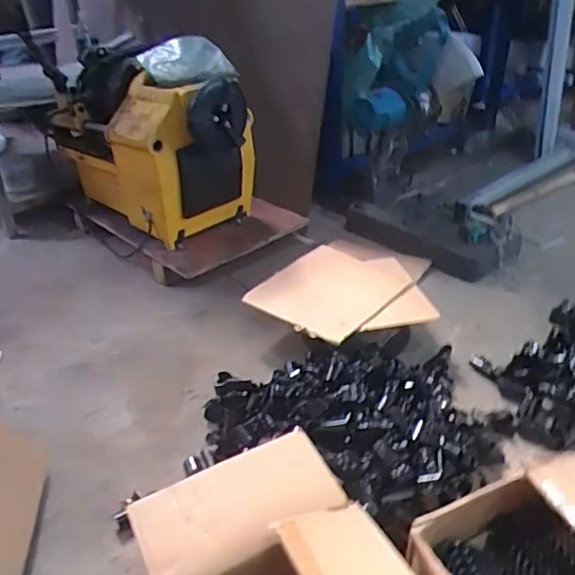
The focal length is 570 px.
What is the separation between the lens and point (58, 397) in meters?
1.131

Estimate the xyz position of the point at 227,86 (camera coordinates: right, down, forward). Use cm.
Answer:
(-13.8, -45.9, 130.2)

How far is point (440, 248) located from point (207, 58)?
0.760 m

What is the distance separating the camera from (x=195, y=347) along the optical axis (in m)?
1.264

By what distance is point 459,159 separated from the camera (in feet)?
7.140

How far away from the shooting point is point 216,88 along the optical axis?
1300mm

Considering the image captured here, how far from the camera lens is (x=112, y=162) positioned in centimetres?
147.0

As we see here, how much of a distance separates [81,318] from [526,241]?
1125 mm

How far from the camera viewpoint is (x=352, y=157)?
1.802m

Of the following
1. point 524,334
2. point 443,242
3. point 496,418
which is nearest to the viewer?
point 496,418

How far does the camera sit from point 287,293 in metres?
1.205

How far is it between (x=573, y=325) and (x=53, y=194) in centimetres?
143.3

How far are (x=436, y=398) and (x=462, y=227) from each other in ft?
2.055

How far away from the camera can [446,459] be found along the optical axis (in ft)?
2.935

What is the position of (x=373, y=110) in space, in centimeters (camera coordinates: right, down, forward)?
(22.8, -47.1, 151.1)

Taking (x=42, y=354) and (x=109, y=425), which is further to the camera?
(x=42, y=354)

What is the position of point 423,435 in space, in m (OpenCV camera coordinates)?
(0.222, 0.241, 0.929)

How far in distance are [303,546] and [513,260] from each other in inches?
41.46

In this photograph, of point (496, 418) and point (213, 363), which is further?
point (213, 363)

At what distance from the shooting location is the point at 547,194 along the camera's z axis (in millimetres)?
1871

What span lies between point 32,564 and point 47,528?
5.5cm

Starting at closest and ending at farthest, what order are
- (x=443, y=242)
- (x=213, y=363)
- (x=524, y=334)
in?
(x=213, y=363) < (x=524, y=334) < (x=443, y=242)

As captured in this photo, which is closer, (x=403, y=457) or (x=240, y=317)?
(x=403, y=457)
